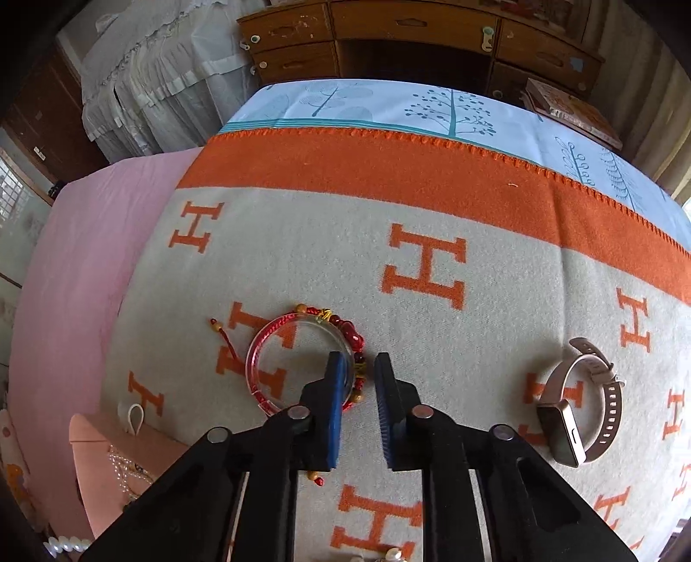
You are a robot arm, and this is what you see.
> What's the camera depth reading for pixel [204, 256]?
(A) 34.8 cm (B) 16.4 cm
B
> what depth is the orange-and-grey H-pattern blanket at [432, 259] at
(A) 25.9 cm (B) 14.4 cm (C) 4.4 cm (D) 8.0 cm
B
> Would pixel [170, 273] be more than 30 cm from the camera in this shot?
(A) No (B) Yes
A
> In this picture, how far from the camera is pixel [372, 229]?
(A) 1.7 cm (B) 7.4 cm (C) 3.6 cm (D) 15.4 cm
D
> Find the depth of pixel [429, 145].
(A) 2.1 cm (B) 8.6 cm (C) 17.4 cm (D) 4.2 cm
C
